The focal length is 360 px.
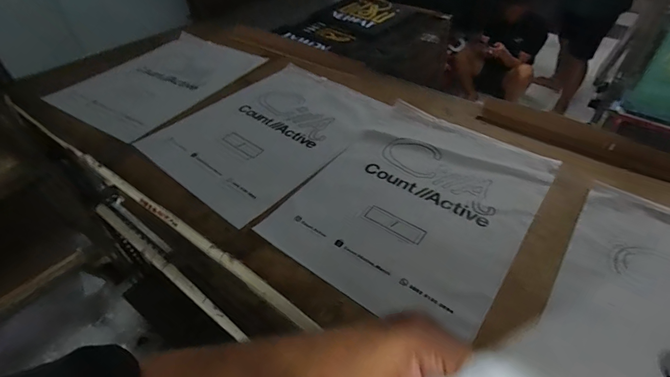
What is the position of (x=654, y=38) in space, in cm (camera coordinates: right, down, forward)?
(164.1, -77.1, 187.2)

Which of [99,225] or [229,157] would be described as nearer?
[229,157]

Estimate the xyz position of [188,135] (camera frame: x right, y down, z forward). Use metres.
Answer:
(-0.242, -0.088, 0.602)

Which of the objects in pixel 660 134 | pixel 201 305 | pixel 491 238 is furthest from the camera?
pixel 660 134

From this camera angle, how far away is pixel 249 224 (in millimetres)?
459

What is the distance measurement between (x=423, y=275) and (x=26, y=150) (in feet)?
3.193

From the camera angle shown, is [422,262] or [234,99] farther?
[234,99]

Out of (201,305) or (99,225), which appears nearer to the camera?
(201,305)

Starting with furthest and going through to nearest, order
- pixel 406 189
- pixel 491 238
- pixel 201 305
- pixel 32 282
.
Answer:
pixel 32 282
pixel 201 305
pixel 406 189
pixel 491 238

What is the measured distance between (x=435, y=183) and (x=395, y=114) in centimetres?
16.7

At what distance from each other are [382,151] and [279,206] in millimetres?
180

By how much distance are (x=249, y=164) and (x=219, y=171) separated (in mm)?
44

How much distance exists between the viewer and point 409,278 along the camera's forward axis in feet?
1.301

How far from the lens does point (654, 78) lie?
1931 mm

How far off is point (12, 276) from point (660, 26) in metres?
2.838

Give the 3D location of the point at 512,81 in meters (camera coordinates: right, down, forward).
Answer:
(1.195, -0.717, 2.457)

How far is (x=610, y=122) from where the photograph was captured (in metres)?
1.996

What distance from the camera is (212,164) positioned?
0.545 m

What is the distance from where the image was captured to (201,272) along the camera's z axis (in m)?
0.855

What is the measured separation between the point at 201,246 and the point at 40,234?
34.20 inches

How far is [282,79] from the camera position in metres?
0.711

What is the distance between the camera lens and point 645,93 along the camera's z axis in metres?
1.968

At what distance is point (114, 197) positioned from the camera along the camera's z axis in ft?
3.430
